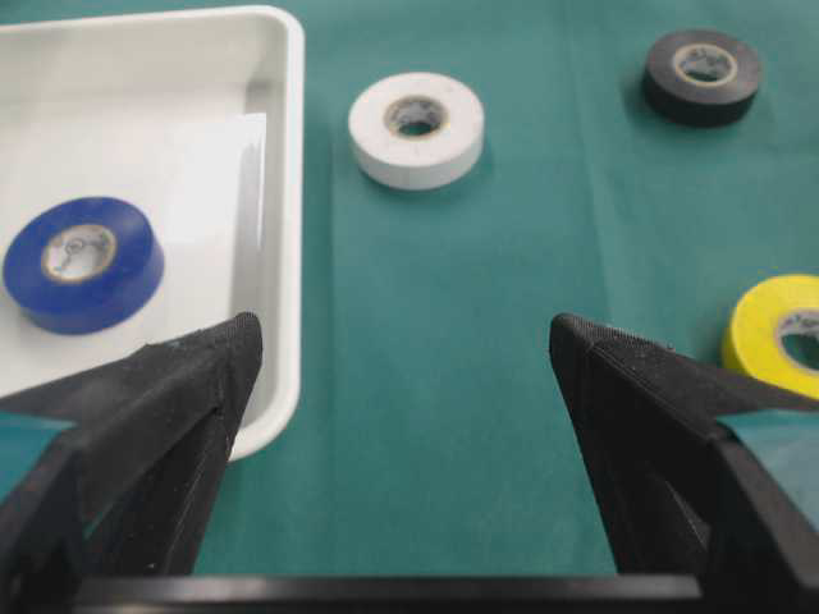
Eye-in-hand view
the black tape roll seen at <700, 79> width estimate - 6 centimeters
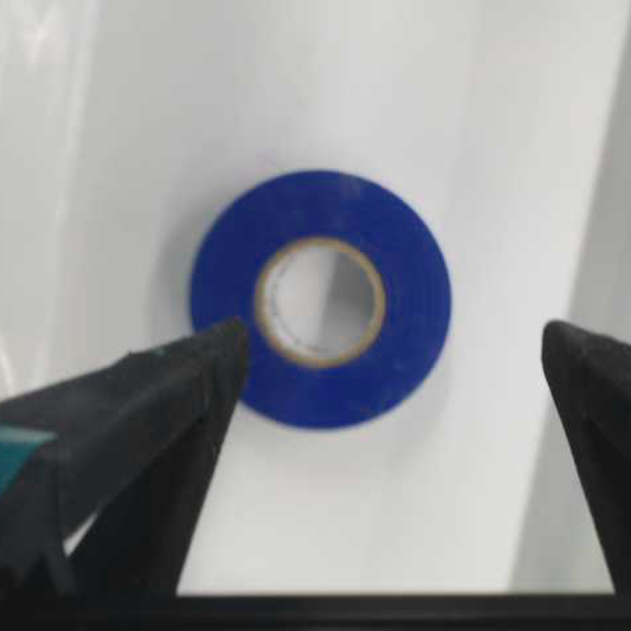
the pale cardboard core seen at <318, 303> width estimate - 4 centimeters
